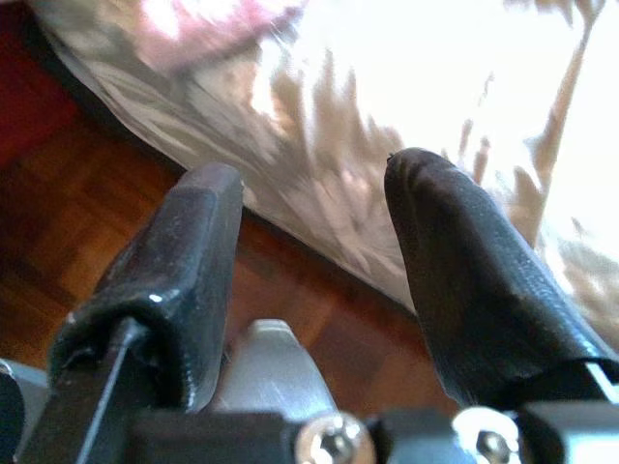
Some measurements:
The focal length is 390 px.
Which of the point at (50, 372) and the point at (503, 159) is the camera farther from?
The point at (503, 159)
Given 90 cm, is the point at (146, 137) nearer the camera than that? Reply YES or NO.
YES
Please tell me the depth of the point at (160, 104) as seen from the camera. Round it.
~42 cm
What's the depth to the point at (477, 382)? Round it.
~6 cm
